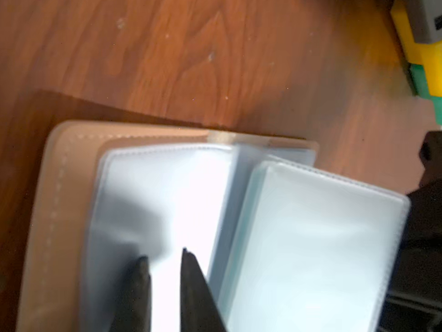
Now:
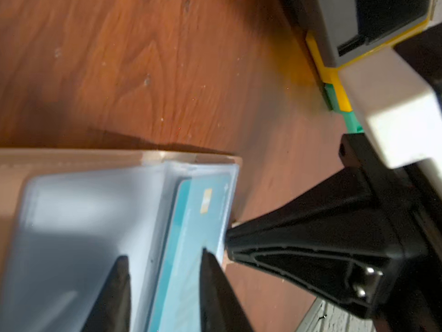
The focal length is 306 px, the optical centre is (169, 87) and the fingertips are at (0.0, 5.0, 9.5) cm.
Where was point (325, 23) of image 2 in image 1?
out of view
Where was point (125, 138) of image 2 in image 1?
[188, 116]
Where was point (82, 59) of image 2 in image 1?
[145, 31]
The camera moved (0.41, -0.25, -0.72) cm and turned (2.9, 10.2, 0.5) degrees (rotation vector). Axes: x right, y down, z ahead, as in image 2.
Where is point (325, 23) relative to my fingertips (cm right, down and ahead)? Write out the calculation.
Match in image 1: out of view, so can't triangulate
Depth by eye ≈ 18.4 cm
Right of the camera = (x - centre x) * depth / focal length = (325 - 169) * 18.4 / 306 = 9.4 cm
Down from the camera = (y - centre y) * depth / focal length = (23 - 87) * 18.4 / 306 = -3.8 cm
Offset = (right, down, depth) - fingertips = (9.4, -3.8, 18.4) - (0.0, 5.0, 9.5) = (9.4, -8.8, 8.9) cm
Is that point where the fingertips would close? no
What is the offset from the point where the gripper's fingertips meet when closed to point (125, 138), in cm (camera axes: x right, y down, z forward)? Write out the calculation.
Match in image 1: (188, 116)
Lens distortion: small
Corrected for the turn = (188, 116) rotated by (-2.9, -10.2, -0.5) degrees = (134, 132)
Disparity in x = 134 - 125 = 9 px, too small to triangulate
Depth by eye ≈ 11.0 cm
Right of the camera = (x - centre x) * depth / focal length = (125 - 169) * 11.0 / 306 = -1.6 cm
Down from the camera = (y - centre y) * depth / focal length = (138 - 87) * 11.0 / 306 = 1.8 cm
Offset = (right, down, depth) - fingertips = (-1.6, 1.8, 11.0) - (0.0, 5.0, 9.5) = (-1.6, -3.2, 1.5) cm
Is that point where the fingertips would close? no
